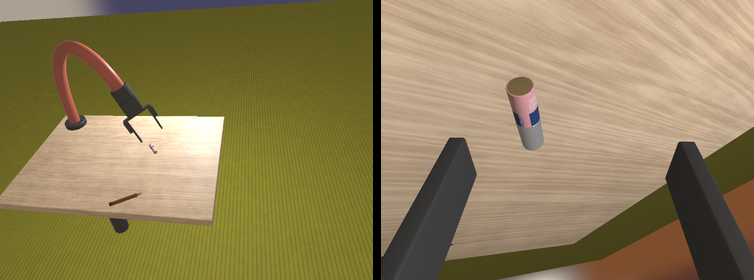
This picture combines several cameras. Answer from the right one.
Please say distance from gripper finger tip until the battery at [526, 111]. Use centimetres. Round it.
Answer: 4 cm
